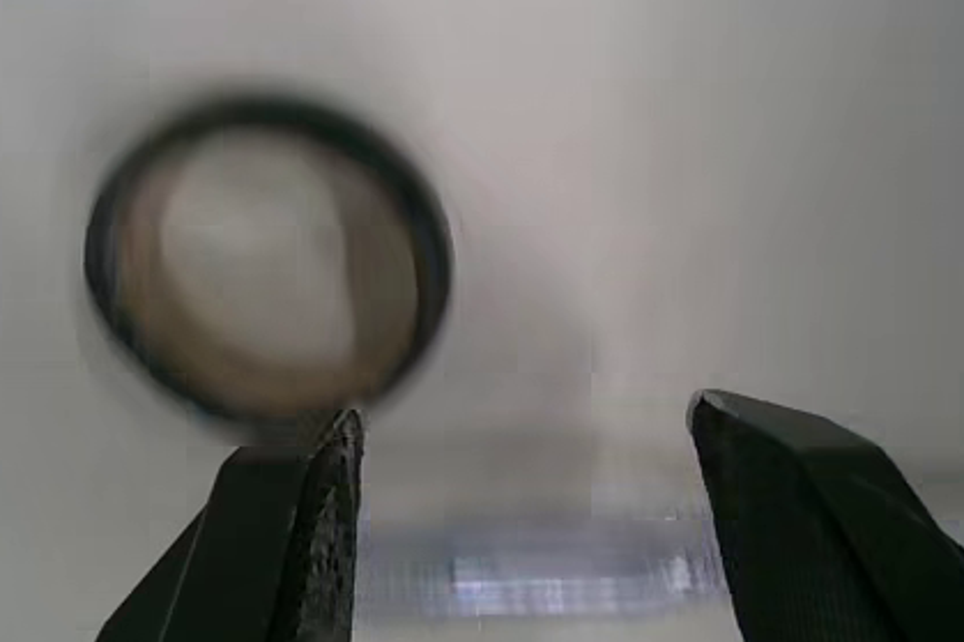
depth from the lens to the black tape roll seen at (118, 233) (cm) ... 10.1
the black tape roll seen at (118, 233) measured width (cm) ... 3.9
